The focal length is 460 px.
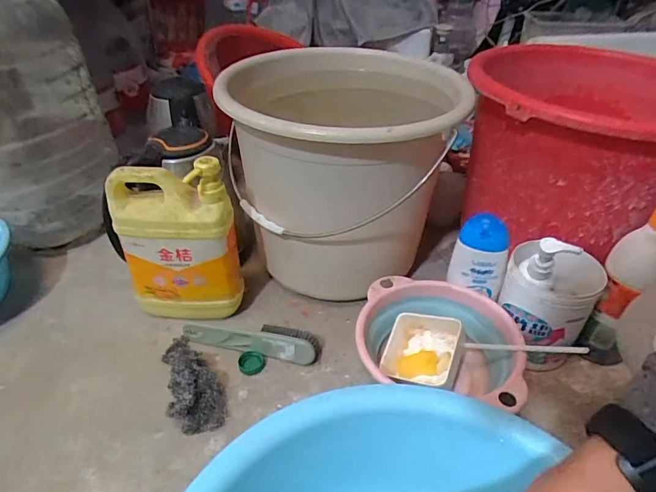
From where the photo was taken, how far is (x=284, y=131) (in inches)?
19.13

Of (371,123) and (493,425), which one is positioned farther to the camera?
(371,123)

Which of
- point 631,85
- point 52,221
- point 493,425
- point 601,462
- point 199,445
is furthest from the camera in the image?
point 52,221

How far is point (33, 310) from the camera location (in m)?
0.690

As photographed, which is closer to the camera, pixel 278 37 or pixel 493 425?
pixel 493 425

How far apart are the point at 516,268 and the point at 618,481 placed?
1.052 feet

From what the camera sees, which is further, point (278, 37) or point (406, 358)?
point (278, 37)

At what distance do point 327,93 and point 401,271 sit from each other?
0.328 m

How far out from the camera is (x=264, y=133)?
509 mm

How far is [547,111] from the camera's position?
513 mm

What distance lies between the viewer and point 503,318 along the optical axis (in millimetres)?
572

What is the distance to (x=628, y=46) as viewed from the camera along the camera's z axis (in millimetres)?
1208

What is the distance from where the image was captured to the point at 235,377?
0.579 metres

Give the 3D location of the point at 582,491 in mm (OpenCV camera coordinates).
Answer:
(140, 135, 251)

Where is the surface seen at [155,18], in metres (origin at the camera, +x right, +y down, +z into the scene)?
(-0.587, -0.773, 1.550)

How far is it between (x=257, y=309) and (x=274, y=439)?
0.992 feet

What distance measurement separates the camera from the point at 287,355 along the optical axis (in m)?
0.594

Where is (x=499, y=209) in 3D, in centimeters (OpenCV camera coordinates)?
(23.6, -5.0, 62.9)

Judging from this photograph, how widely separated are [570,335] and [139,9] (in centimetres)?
158.3

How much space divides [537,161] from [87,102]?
2.376 feet

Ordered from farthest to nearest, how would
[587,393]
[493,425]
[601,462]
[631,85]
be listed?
1. [631,85]
2. [587,393]
3. [493,425]
4. [601,462]

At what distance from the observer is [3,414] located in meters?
0.544

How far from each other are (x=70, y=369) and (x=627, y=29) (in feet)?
4.821
